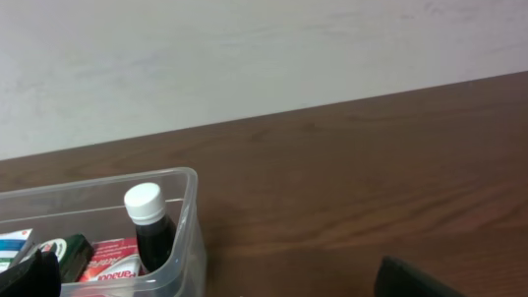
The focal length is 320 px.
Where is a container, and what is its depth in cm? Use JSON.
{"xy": [64, 209], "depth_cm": 32.6}
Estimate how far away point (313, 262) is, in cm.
29.8
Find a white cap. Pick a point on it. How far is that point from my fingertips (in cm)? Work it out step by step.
Where the fingertips would meet: pixel (216, 280), depth ~ 9.5 cm
White cap: pixel (145, 203), depth ~ 23.6 cm
Ahead = object depth - fingertip depth = 23.6 - 9.5 = 14.1 cm
Right of the fingertips ~ -5.3 cm
Down from the fingertips ~ -0.5 cm
Straight-line distance = sqrt(ahead**2 + right**2 + down**2) = sqrt(14.1**2 + (-5.3)**2 + (-0.5)**2) = 15.1 cm
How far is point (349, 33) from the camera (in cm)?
52.4
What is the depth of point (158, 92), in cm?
58.4
